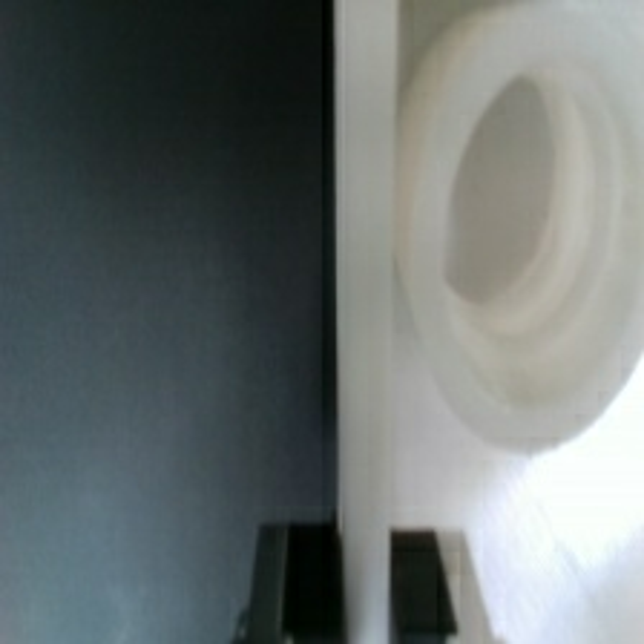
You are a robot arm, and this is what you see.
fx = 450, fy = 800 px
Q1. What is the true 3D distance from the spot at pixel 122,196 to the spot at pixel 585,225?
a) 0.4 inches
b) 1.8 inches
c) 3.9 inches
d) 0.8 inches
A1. c) 3.9 inches

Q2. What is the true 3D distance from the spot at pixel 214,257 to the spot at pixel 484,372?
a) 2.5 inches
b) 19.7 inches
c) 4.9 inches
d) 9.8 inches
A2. a) 2.5 inches

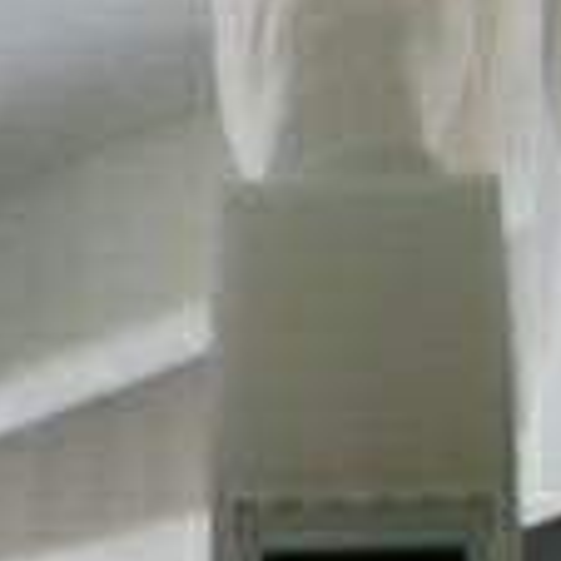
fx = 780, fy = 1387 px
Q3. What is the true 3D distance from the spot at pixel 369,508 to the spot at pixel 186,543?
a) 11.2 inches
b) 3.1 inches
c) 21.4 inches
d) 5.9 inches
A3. b) 3.1 inches

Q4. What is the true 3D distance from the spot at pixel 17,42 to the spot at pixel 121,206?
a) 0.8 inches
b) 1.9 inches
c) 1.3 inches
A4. a) 0.8 inches

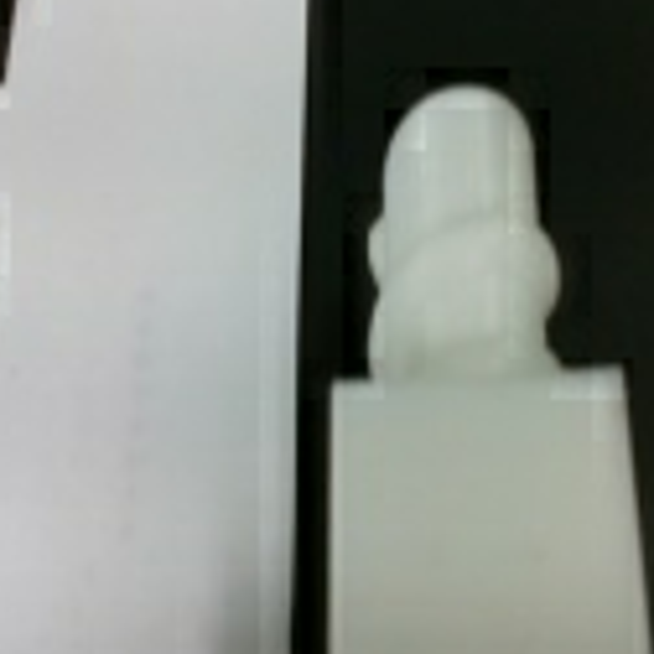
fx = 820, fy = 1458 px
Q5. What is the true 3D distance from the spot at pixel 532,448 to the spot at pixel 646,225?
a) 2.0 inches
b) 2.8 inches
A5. a) 2.0 inches

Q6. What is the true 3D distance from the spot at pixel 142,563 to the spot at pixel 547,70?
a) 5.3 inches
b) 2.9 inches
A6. b) 2.9 inches

